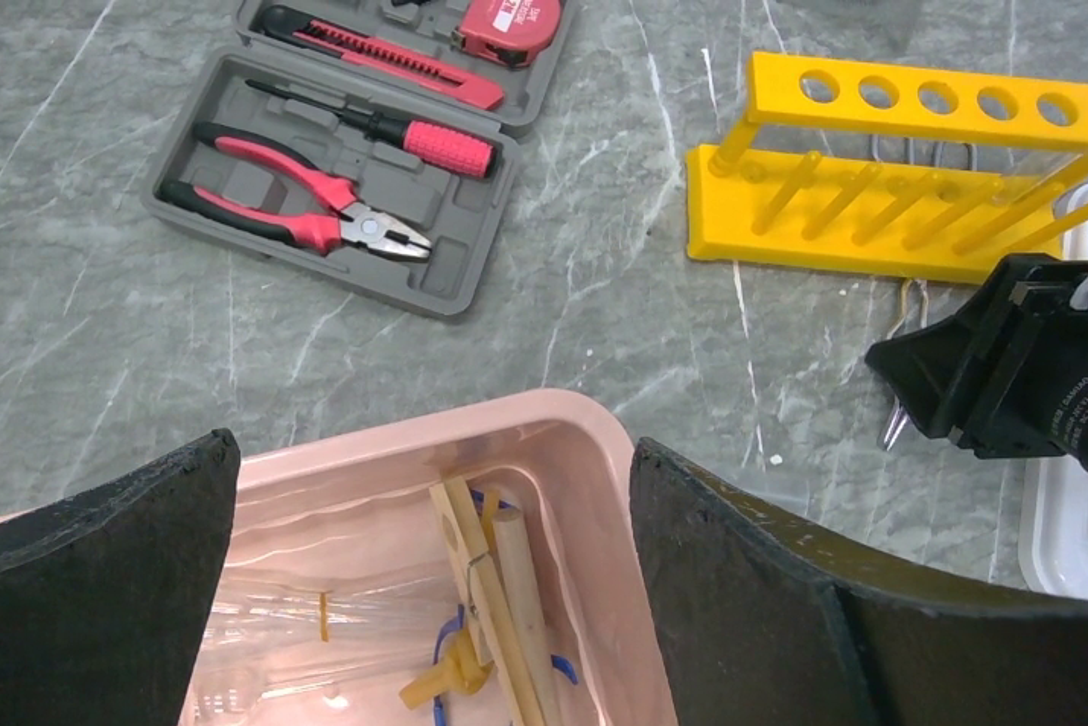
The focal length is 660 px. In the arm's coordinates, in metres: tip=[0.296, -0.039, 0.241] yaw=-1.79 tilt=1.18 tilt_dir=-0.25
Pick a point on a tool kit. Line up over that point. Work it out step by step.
Tool kit: pixel (335, 163)
Spot straight below the gripper: (416, 516)
Gap right in the image ≈ -0.056 m
Gap up in the image ≈ 0.207 m
Image right, in the arm's axes = (cos(yaw), sin(yaw)) = (cos(-1.79), sin(-1.79)) = (-0.217, -0.976)
Image up, in the arm's axes = (-sin(yaw), cos(yaw)) = (0.976, -0.217)
Move = gap right · image right + gap up · image up = -0.056 · (-0.217, -0.976) + 0.207 · (0.976, -0.217) = (0.214, 0.010) m
Goal = tip + move = (0.296, -0.039) + (0.214, 0.010) = (0.510, -0.029) m
Distance to move = √(0.214² + 0.010²) = 0.214 m
Lined up before the move (within 0.02 m)? 0.214 ≥ 0.02, so no
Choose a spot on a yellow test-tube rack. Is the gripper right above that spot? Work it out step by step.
Yellow test-tube rack: pixel (814, 212)
Spot straight below the gripper: (416, 516)
Gap right in the image ≈ 0.242 m
Gap up in the image ≈ 0.188 m
Image right, in the arm's axes = (cos(yaw), sin(yaw)) = (cos(-1.79), sin(-1.79)) = (-0.217, -0.976)
Image up, in the arm's axes = (-sin(yaw), cos(yaw)) = (0.976, -0.217)
Move = gap right · image right + gap up · image up = 0.242 · (-0.217, -0.976) + 0.188 · (0.976, -0.217) = (0.131, -0.277) m
Goal = tip + move = (0.296, -0.039) + (0.131, -0.277) = (0.427, -0.316) m
Distance to move = √(0.131² + (-0.277)²) = 0.306 m
Lined up (within 0.02 m)? 0.306 ≥ 0.02, so no
